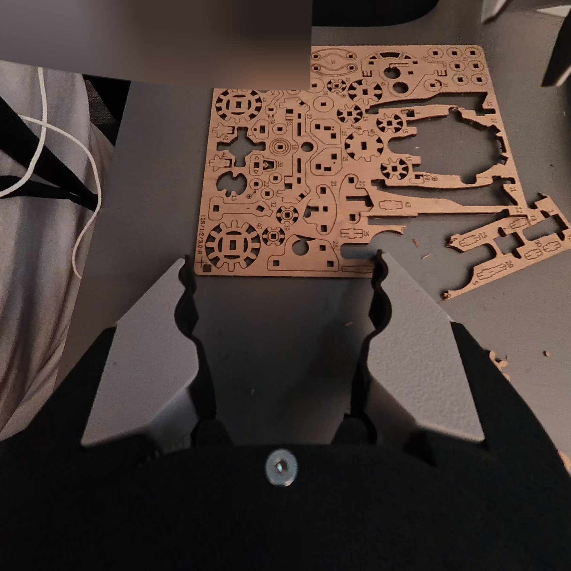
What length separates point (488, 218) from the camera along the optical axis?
0.507 feet

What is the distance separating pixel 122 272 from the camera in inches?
5.94

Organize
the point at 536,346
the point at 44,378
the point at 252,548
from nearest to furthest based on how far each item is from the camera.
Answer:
the point at 252,548, the point at 536,346, the point at 44,378

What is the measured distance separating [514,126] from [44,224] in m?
0.284

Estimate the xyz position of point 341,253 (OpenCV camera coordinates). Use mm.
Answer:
(31, -18, 151)

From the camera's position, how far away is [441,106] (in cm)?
16.8

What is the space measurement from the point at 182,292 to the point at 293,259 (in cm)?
6.5

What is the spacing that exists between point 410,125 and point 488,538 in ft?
0.639

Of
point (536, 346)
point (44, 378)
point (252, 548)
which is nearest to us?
point (252, 548)

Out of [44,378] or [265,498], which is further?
[44,378]

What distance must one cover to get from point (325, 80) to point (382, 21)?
0.068 meters

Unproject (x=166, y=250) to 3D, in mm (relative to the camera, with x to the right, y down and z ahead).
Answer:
(-66, -20, 154)

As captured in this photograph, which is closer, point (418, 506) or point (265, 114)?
point (418, 506)

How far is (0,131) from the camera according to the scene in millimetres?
108

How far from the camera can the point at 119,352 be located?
7.9 centimetres

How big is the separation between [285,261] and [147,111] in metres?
0.139

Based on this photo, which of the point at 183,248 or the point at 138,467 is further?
the point at 183,248

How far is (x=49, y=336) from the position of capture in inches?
6.28

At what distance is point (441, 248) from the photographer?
15.1cm

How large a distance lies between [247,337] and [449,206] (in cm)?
13.3

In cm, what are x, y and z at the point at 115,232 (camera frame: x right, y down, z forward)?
(-9.7, -3.1, 15.7)

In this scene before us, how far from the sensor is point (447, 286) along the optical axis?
14.6 centimetres

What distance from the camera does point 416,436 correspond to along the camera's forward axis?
0.062 m
